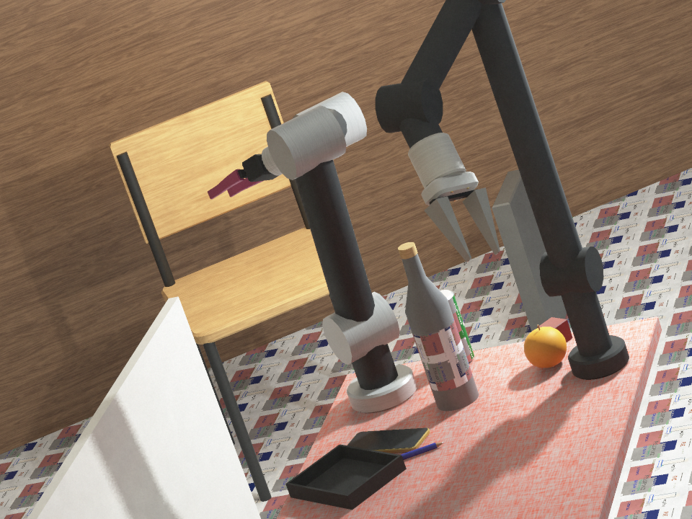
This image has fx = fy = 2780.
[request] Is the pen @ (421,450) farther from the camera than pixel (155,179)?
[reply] no
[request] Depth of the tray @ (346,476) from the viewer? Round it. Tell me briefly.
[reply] Roughly 4.7 m.
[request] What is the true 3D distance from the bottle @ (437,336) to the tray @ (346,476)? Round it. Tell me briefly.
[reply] 0.3 m
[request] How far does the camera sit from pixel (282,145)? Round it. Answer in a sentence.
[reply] Its depth is about 4.7 m.
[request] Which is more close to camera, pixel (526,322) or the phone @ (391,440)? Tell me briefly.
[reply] the phone @ (391,440)
